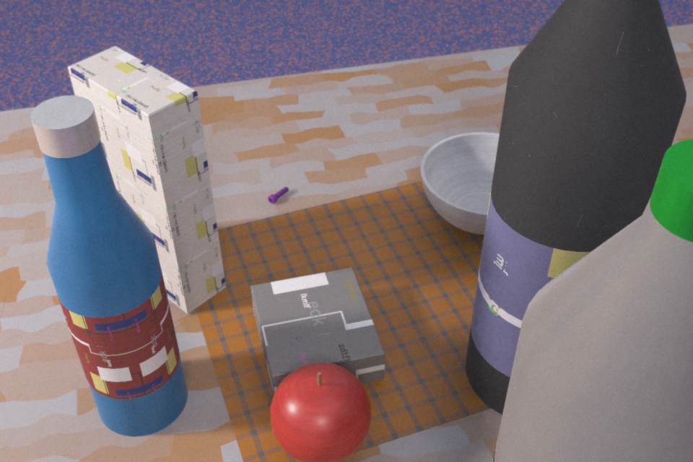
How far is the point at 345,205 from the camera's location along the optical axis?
698 mm

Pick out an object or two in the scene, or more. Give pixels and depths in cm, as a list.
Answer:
- box (158,166): 51.0 cm
- bottle (107,278): 43.1 cm

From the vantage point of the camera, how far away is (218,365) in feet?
1.857

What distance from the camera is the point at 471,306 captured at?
0.608 meters

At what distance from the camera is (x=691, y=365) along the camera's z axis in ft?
0.775

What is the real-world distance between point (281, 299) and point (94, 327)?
155 millimetres

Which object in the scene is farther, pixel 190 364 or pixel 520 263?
pixel 190 364

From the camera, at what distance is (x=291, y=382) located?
1.599 ft

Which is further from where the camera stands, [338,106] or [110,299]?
[338,106]

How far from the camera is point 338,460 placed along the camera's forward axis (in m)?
0.487

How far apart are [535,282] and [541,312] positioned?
177 millimetres

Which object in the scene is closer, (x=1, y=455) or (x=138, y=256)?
(x=138, y=256)

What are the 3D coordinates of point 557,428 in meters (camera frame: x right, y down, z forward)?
(0.069, 0.065, 0.263)

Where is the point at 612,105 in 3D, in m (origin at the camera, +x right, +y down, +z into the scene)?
(0.123, -0.058, 0.372)

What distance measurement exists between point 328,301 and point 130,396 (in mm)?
153

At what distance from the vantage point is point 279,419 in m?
0.481

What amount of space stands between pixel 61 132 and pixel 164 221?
0.169 metres

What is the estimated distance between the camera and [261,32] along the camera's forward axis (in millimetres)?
2569
